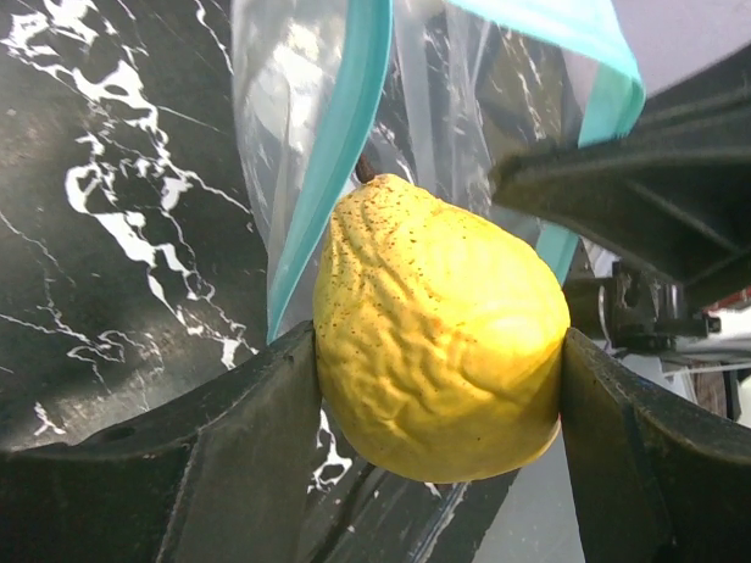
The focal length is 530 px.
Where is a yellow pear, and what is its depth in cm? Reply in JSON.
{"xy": [437, 330], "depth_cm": 11.5}
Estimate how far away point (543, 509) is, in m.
0.497
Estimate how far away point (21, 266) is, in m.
0.207
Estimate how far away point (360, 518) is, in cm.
33.2
